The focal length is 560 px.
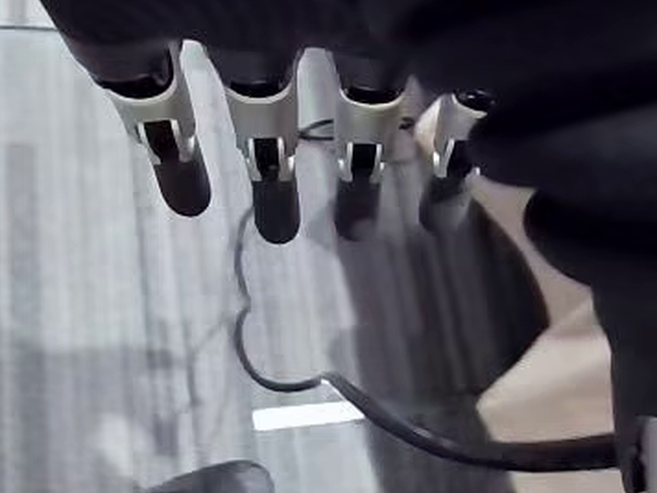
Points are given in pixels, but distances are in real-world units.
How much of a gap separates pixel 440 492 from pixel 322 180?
0.385 metres

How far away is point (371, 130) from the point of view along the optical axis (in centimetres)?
16.0

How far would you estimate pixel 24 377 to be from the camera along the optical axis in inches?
22.14

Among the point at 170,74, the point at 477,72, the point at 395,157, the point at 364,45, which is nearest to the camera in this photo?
the point at 477,72

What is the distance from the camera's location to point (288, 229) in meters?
0.200

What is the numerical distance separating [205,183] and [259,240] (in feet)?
1.560

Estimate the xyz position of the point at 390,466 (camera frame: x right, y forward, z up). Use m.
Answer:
(0.065, 0.568, -0.234)

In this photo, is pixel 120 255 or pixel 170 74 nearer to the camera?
pixel 170 74

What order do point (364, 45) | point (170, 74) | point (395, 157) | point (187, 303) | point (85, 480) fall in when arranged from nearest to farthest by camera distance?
point (364, 45) < point (170, 74) < point (85, 480) < point (187, 303) < point (395, 157)

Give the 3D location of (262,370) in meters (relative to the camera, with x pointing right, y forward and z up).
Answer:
(-0.069, 0.593, -0.133)

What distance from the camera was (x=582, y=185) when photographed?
60 millimetres

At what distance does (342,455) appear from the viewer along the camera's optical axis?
1.859 ft

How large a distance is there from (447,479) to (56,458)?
0.389 m

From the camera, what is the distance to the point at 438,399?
0.600 meters

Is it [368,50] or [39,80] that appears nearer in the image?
[368,50]

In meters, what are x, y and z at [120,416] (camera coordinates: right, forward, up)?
(-0.204, 0.558, -0.169)

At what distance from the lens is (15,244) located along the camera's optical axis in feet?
2.012

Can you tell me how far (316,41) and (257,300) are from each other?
54.9cm

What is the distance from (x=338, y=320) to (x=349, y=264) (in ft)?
0.226

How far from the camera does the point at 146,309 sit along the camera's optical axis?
0.604 meters

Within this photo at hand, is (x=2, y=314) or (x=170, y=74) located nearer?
(x=170, y=74)

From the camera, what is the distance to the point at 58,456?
21.15 inches

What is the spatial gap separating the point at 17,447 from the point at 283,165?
1.656 feet
